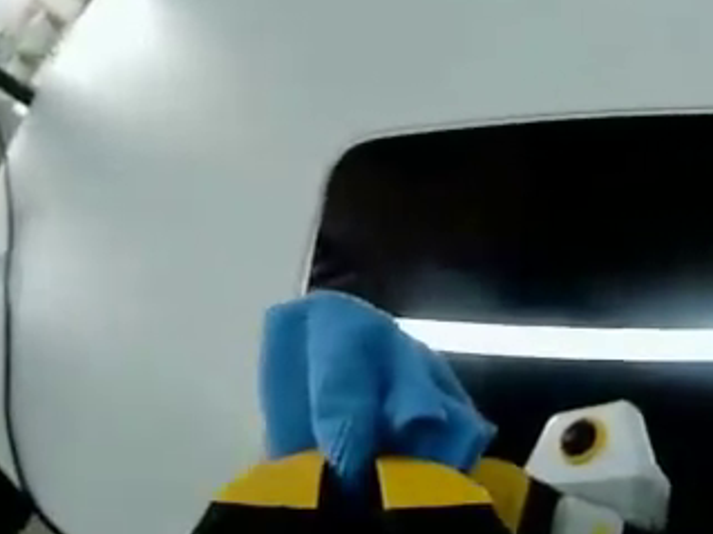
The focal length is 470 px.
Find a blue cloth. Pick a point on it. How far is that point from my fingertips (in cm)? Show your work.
Where the fingertips would meet: pixel (366, 435), depth ≈ 12.8 cm
Blue cloth: pixel (354, 389), depth ≈ 10.7 cm
Ahead = object depth - fingertip depth = 10.7 - 12.8 = -2.1 cm
Right of the fingertips ≈ -0.5 cm
Down from the fingertips ≈ -2.1 cm
Total distance = sqrt(ahead^2 + right^2 + down^2) = sqrt((-2.1)^2 + (-0.5)^2 + (-2.1)^2) = 3.0 cm
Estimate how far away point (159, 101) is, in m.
0.293
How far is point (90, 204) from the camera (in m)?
0.289
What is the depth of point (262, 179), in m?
0.207
